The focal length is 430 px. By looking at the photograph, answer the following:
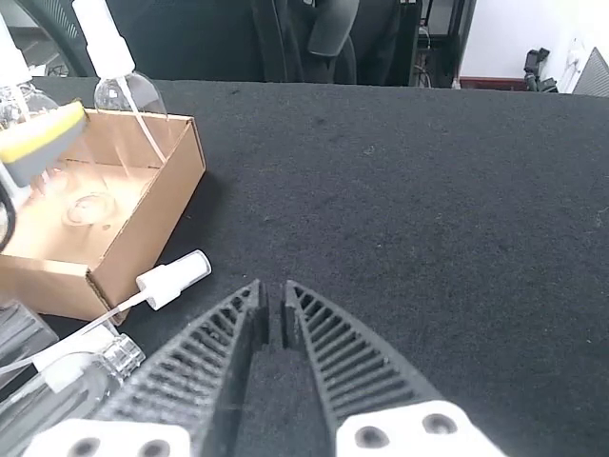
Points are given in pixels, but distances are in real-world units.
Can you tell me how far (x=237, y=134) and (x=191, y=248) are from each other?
141 mm

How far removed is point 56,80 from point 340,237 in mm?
420

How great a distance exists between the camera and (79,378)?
0.26 metres

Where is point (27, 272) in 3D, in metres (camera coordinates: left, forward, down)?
(0.168, 0.272, 0.030)

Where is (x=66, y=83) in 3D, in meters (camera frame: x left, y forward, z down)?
(0.275, 0.518, -0.169)

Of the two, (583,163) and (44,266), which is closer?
(44,266)

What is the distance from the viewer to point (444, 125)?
406 millimetres

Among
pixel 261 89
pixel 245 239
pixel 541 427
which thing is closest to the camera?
pixel 541 427

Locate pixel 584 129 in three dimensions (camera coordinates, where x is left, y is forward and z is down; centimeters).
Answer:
(-25.8, 39.1, -8.5)

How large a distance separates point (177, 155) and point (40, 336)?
16.1 centimetres

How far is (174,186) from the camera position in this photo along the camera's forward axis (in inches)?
13.77

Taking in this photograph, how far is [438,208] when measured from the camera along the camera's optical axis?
13.26 inches

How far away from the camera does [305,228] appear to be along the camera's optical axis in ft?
1.09

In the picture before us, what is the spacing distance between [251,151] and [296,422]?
0.24 m

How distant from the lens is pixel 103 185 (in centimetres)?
38.5

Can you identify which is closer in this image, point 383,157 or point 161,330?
point 161,330

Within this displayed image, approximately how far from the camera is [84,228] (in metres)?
0.36

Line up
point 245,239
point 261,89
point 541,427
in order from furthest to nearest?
point 261,89 > point 245,239 > point 541,427

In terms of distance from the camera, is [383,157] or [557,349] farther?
[383,157]

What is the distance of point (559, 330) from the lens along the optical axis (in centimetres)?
26.4

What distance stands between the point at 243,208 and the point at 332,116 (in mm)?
143

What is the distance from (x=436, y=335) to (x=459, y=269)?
0.06m

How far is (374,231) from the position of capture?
1.067 feet
